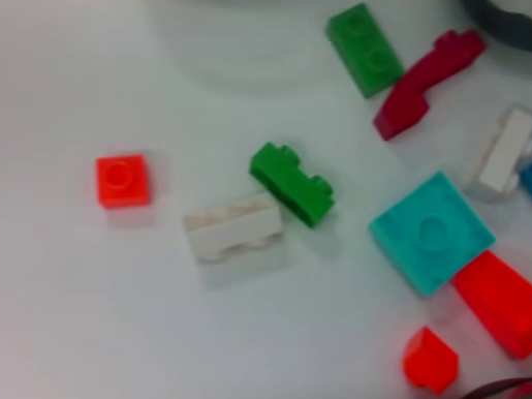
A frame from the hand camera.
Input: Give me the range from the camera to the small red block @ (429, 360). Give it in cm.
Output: 20.6 cm
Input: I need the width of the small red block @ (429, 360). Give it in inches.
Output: 0.7 in
